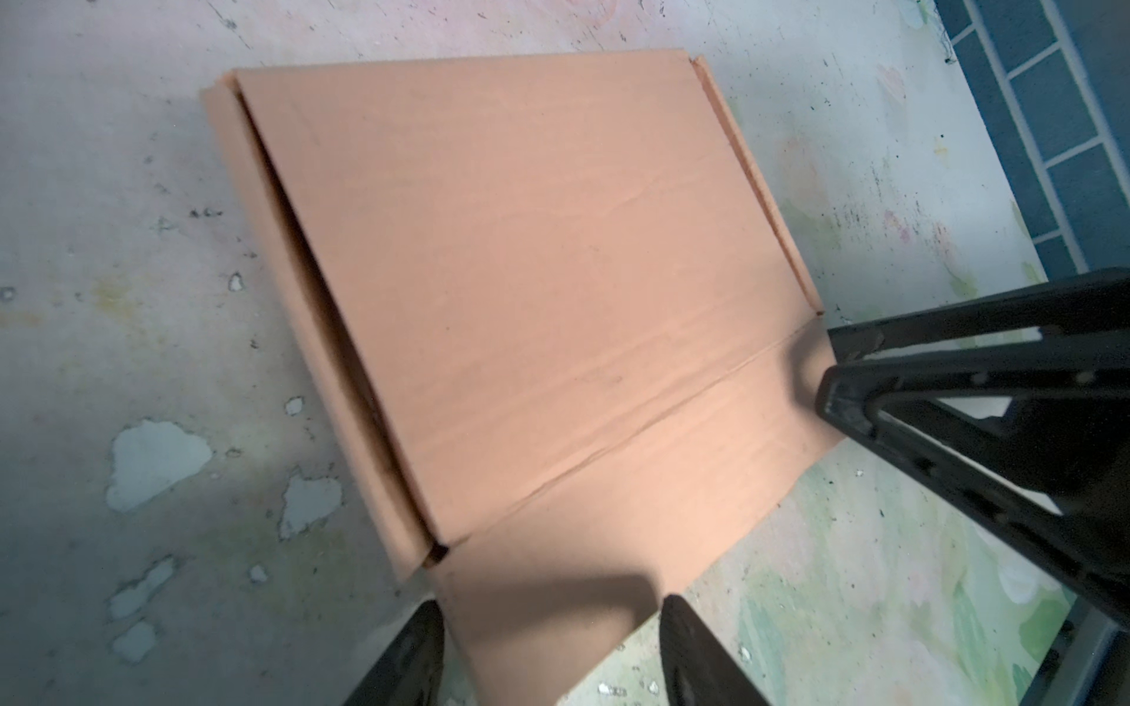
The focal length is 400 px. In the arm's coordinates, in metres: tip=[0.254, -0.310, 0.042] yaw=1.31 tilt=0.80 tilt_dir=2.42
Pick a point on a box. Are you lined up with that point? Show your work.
Box: pixel (547, 290)
Going straight down, the gripper lands at: (546, 616)
Offset right in the picture ≈ -0.004 m
Offset up in the picture ≈ 0.073 m
Picture right, in the arm's axes = (cos(yaw), sin(yaw)) = (cos(1.31), sin(1.31)) = (0.258, 0.966)
Picture up, in the arm's axes = (-sin(yaw), cos(yaw)) = (-0.966, 0.258)
Move = offset right * picture right + offset up * picture up = -0.004 * (0.258, 0.966) + 0.073 * (-0.966, 0.258) = (-0.072, 0.015) m
New position = tip + move = (0.254, -0.310) + (-0.072, 0.015) = (0.182, -0.295) m
Length of the move = sqrt((-0.072)^2 + 0.015^2) = 0.074 m
Lined up (within 0.02 m)? 0.074 >= 0.02, so no
